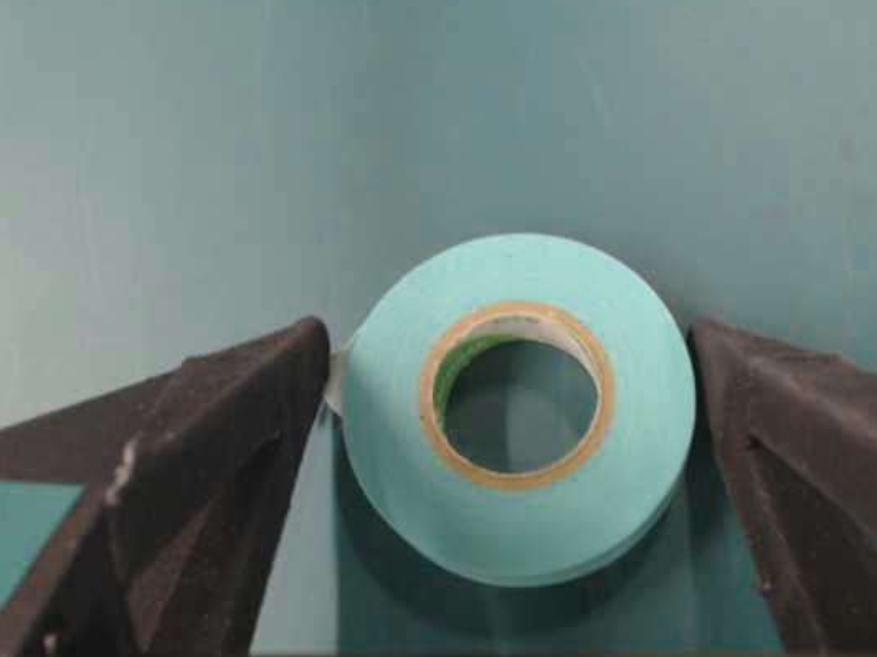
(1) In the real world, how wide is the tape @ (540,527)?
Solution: 0.053 metres
